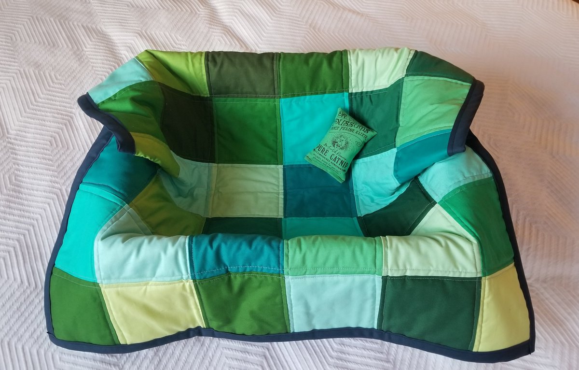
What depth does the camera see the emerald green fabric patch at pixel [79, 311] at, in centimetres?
It's 72.1 centimetres away.

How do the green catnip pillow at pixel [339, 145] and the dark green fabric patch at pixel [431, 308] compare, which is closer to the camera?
That would be the dark green fabric patch.

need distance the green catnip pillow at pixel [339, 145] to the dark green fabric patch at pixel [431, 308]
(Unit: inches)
Roughly 12.2 inches.

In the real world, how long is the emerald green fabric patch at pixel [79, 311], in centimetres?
Estimated 11.2 centimetres.

